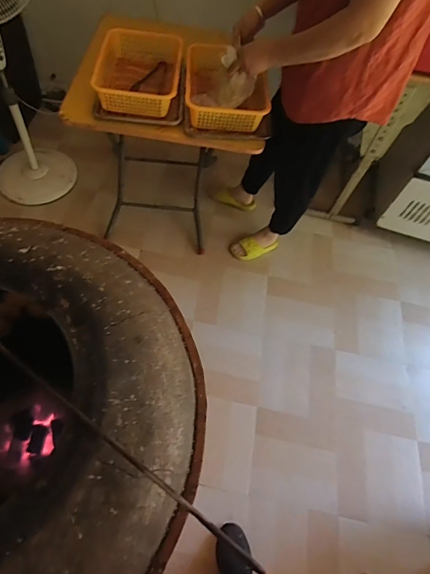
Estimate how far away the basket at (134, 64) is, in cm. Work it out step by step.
Opposite edges: (94, 67), (179, 79)
Actual size: about 29.3 cm
Size in the image = sqrt((179 - 94)^2 + (79 - 67)^2) = 86 px
Focal length: about 380 px
Distance from the camera = focal length * actual size / size in the image = 380 * 29.3 / 86 = 129.5 cm
